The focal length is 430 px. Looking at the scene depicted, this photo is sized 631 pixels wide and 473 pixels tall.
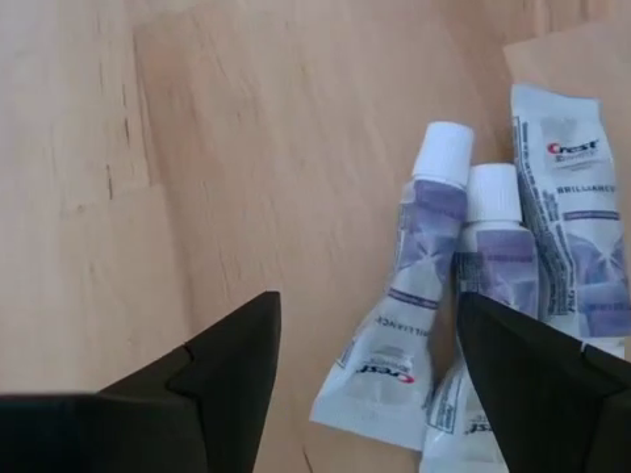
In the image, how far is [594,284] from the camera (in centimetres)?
11.6

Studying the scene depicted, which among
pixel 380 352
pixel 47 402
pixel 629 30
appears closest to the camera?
pixel 47 402

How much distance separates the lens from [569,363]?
0.212 feet

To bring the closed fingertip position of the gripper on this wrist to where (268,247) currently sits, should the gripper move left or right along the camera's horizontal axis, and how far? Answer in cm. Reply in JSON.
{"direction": "left", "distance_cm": 3.1}

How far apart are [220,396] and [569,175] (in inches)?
4.64

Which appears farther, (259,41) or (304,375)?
(259,41)

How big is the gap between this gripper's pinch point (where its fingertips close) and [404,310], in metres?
0.02

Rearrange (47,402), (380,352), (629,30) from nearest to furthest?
(47,402), (380,352), (629,30)

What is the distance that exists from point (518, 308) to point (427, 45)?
4.09 inches

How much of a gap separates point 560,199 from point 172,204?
5.24 inches

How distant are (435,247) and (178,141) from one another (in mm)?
108

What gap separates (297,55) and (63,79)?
0.328 feet

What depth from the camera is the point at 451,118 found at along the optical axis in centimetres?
15.4

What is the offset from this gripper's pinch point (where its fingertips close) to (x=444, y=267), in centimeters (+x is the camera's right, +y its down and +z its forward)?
(2.3, -1.1, 1.4)

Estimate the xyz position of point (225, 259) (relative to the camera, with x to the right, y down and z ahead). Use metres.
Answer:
(-0.032, 0.008, 0.156)

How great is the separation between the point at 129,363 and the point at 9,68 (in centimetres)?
13.9

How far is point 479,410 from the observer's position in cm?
12.4

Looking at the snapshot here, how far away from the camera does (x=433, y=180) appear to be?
0.13 meters

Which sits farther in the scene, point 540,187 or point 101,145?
point 101,145

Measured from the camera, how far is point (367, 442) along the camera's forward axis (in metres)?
0.14

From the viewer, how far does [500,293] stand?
122 mm

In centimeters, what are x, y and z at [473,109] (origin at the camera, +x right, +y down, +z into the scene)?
(5.8, -4.7, 15.4)

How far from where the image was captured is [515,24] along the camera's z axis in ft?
0.52

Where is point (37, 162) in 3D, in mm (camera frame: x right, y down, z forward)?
(-112, -30, 176)

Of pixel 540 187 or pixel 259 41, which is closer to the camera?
pixel 540 187

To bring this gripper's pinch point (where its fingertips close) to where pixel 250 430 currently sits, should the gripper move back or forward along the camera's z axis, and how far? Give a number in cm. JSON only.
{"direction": "back", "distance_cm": 2.7}

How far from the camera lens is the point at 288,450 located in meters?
0.14
